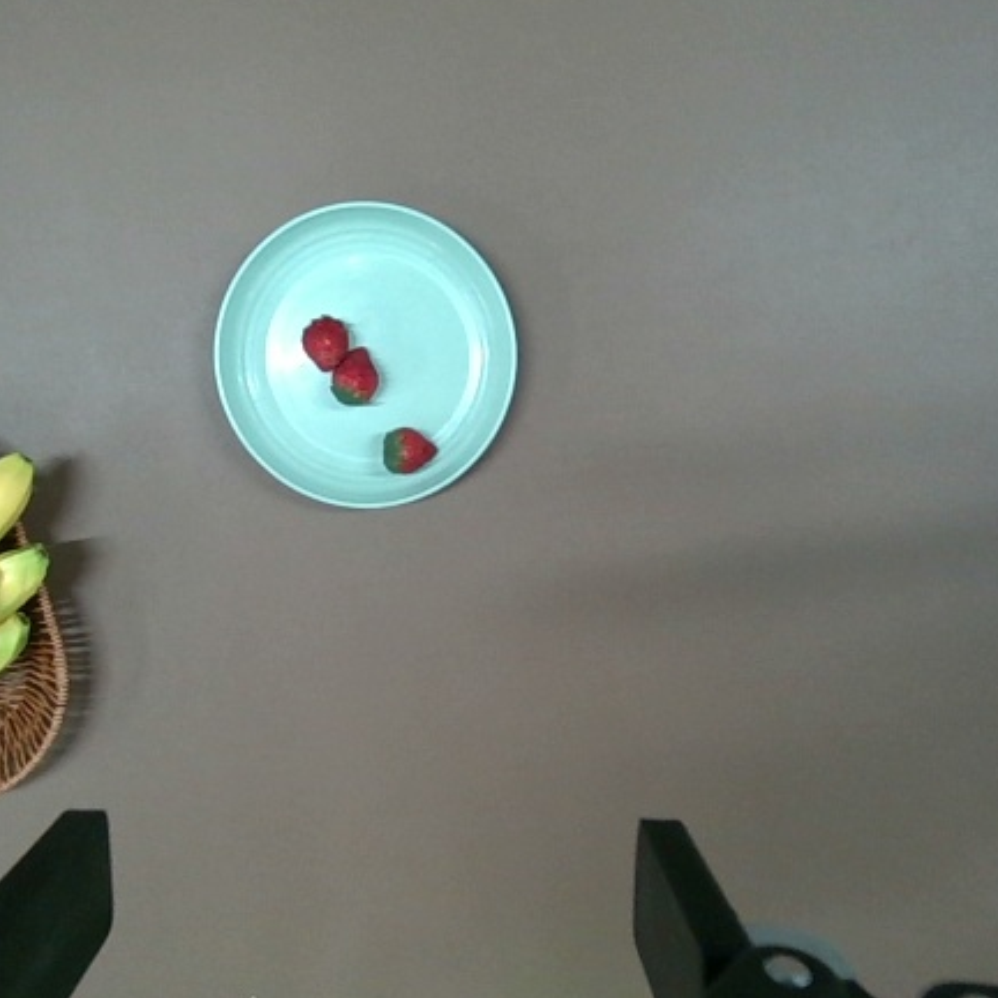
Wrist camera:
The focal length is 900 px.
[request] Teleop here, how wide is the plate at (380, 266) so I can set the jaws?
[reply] 0.198 m
